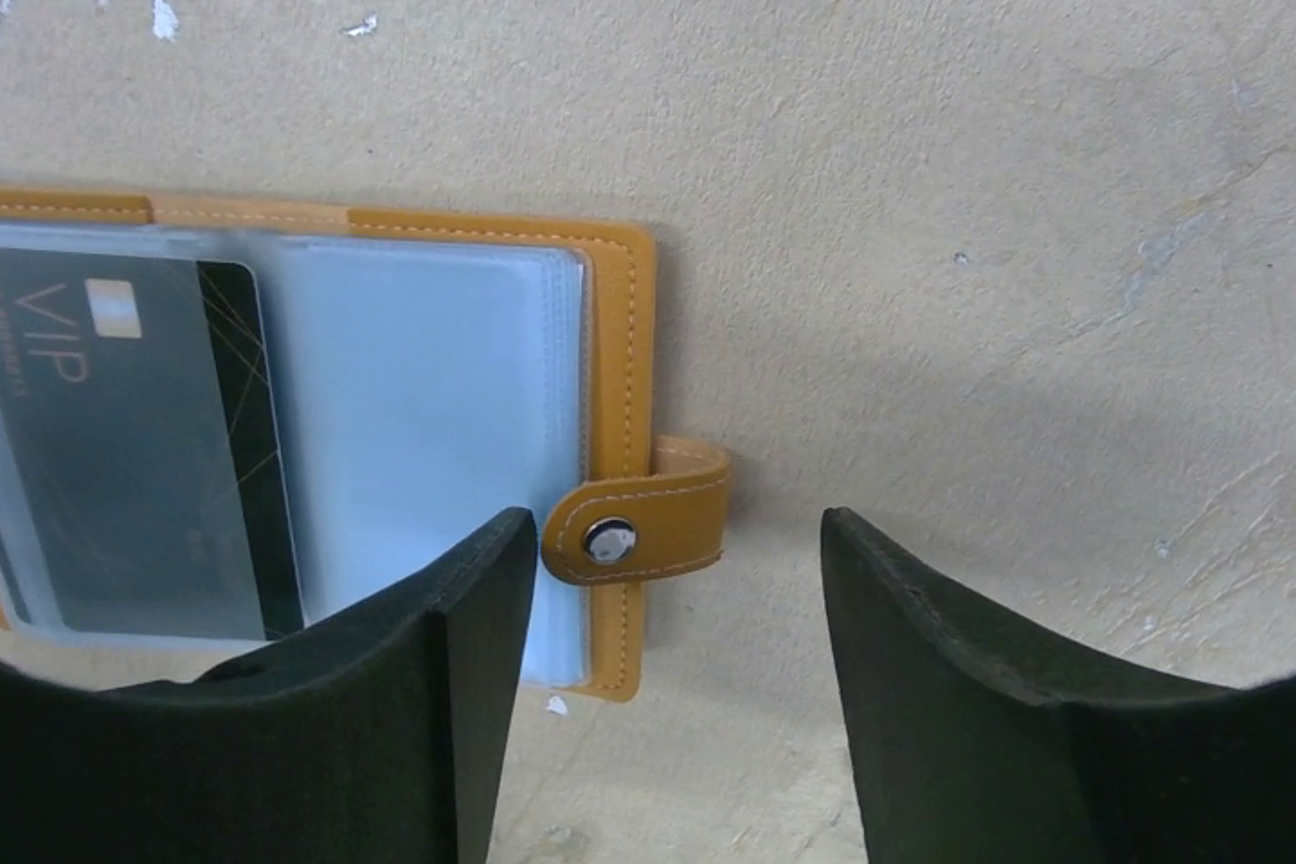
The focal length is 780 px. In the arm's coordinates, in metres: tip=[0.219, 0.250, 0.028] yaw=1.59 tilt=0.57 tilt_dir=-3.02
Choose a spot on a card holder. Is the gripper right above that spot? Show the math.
Card holder: at (630, 504)
Going straight down, the gripper lands at: (677, 524)
Gap right in the picture ≈ -0.008 m
Gap up in the picture ≈ 0.008 m
Picture right, in the arm's axes = (cos(yaw), sin(yaw)) = (cos(1.59), sin(1.59)) = (-0.019, 1.000)
Picture up, in the arm's axes = (-sin(yaw), cos(yaw)) = (-1.000, -0.019)
Move = gap right · picture right + gap up · picture up = -0.008 · (-0.019, 1.000) + 0.008 · (-1.000, -0.019) = (-0.008, -0.008) m
Goal = tip + move = (0.219, 0.250) + (-0.008, -0.008) = (0.211, 0.242) m
Distance to move = √((-0.008)² + (-0.008)²) = 0.011 m
Lined up (within 0.02 m)? 0.011 < 0.02, so yes
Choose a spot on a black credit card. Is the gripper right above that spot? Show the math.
Black credit card: at (123, 337)
Going straight down, the gripper lands at: (677, 524)
Gap right in the picture ≈ -0.105 m
Gap up in the picture ≈ 0.035 m
Picture right, in the arm's axes = (cos(yaw), sin(yaw)) = (cos(1.59), sin(1.59)) = (-0.019, 1.000)
Picture up, in the arm's axes = (-sin(yaw), cos(yaw)) = (-1.000, -0.019)
Move = gap right · picture right + gap up · picture up = -0.105 · (-0.019, 1.000) + 0.035 · (-1.000, -0.019) = (-0.033, -0.106) m
Goal = tip + move = (0.219, 0.250) + (-0.033, -0.106) = (0.186, 0.144) m
Distance to move = √((-0.033)² + (-0.106)²) = 0.111 m
Lined up (within 0.02 m)? 0.111 ≥ 0.02, so no
